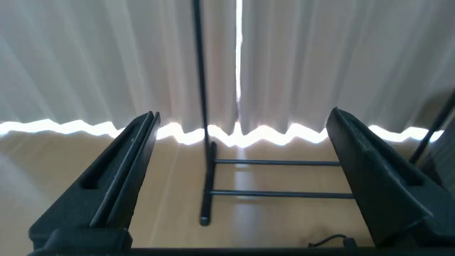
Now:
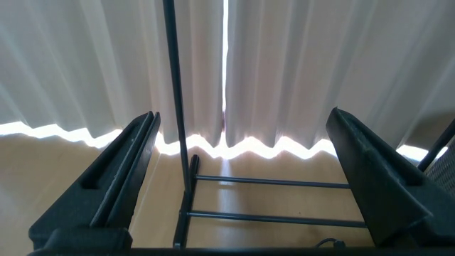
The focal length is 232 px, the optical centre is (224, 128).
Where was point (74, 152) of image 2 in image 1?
[98, 145]
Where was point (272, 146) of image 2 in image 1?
[284, 132]
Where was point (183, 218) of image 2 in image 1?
[206, 196]
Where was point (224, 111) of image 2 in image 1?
[238, 103]
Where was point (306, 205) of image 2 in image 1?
[318, 182]
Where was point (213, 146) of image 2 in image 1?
[228, 134]
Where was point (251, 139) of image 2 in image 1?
[264, 127]
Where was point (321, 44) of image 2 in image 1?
[326, 33]
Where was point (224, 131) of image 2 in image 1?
[238, 121]
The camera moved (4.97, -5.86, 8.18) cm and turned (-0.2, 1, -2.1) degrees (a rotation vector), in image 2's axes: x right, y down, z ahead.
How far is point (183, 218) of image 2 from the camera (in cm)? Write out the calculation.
Match in image 1: (206, 196)
Lens distortion: small
With the camera's turn undone = (206, 196) rotated by (0.2, -1, 2.1) degrees = (199, 194)
Disparity in y = 194 − 218 = -24 px
Pixels from centre = 194 − 128 = 66 px
Depth = (focal length × move down − pixels from centre × move ahead) ÷ disparity = (232 × (-5.86) − 66 × 8.18) ÷ (-24) = (-1359.52 − 539.88) ÷ (-24) = -1899.4 ÷ (-24) = 79.1 cm
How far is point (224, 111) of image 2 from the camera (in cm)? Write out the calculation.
Match in image 1: (238, 103)
Lens distortion: small
With the camera's turn undone = (238, 103) rotated by (0.2, -1, 2.1) degrees = (235, 103)
Disparity in x = 235 − 224 = 11 px
Pixels from centre = 235 − 224 = 11 px
Depth = (focal length × move right − pixels from centre × move ahead) ÷ disparity = (232 × 4.97 − 11 × 8.18) ÷ 11 = (1153.04 − 89.98) ÷ 11 = 1063.06 ÷ 11 = 96.6 cm
